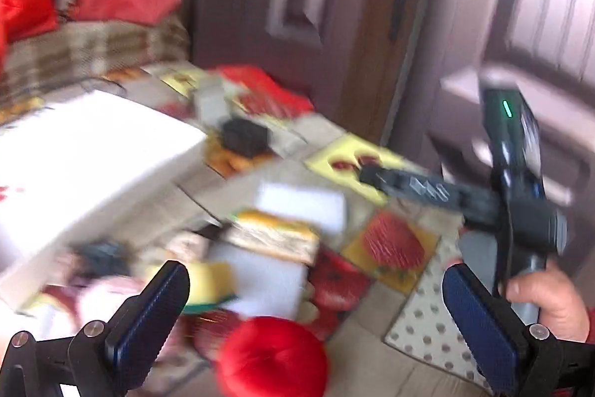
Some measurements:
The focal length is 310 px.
The span of the yellow-topped sponge near column 273, row 236 from edge to edge is 35 mm.
Relative to the camera, the red round cushion sits at a depth of 157 mm.
Between the red round cushion near column 273, row 367 and the yellow-topped sponge near column 273, row 236, the distance is 116 mm.
The camera depth at the yellow-green sponge near column 213, row 285 is 184 mm.
